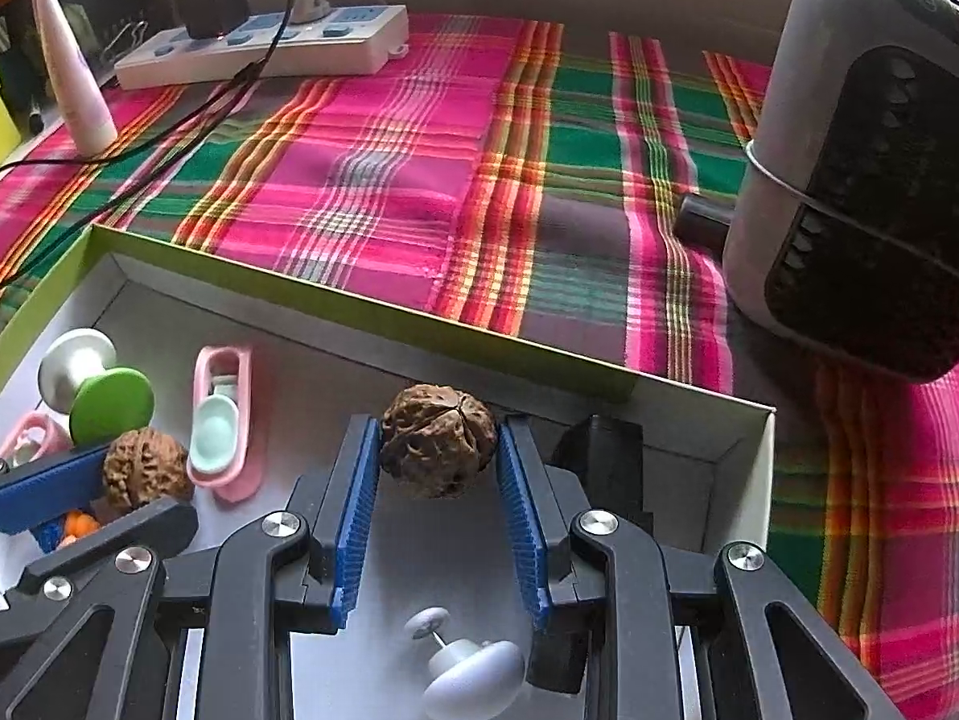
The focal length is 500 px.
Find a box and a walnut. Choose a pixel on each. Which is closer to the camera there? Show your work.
Box: at (331, 355), depth ≈ 15.8 cm
Walnut: at (438, 435), depth ≈ 10.7 cm
Depths: 10.7 < 15.8
Closer to the camera: walnut
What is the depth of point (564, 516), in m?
0.081
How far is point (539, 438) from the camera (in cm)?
13.4
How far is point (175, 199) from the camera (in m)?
0.225
